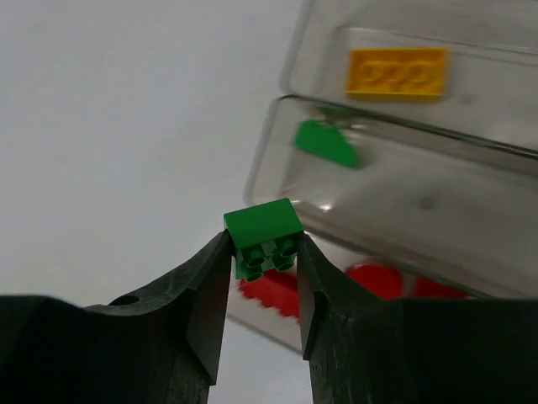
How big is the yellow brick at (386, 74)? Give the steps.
Physical span ≈ 6.5 cm
Edge pixels: (348, 74), (446, 74)
Span in the image = 446 - 348 = 98 px
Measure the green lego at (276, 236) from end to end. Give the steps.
Physical span ≈ 2.9 cm
Edge pixels: (234, 248), (302, 230)
Span in the image = sqrt((302 - 234)^2 + (248 - 230)^2) = 70 px
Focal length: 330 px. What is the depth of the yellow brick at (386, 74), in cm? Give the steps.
Distance = focal length * physical span / span in the image = 330 * 6.5 / 98 = 21.9 cm
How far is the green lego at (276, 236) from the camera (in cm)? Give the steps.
Distance = focal length * physical span / span in the image = 330 * 2.9 / 70 = 13.7 cm
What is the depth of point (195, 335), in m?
0.09
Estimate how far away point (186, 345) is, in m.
0.08
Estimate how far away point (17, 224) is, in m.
0.40
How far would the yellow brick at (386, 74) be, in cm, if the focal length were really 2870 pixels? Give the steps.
Distance = focal length * physical span / span in the image = 2870 * 6.5 / 98 = 190.4 cm
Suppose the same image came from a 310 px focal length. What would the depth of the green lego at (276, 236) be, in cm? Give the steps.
Distance = focal length * physical span / span in the image = 310 * 2.9 / 70 = 12.8 cm
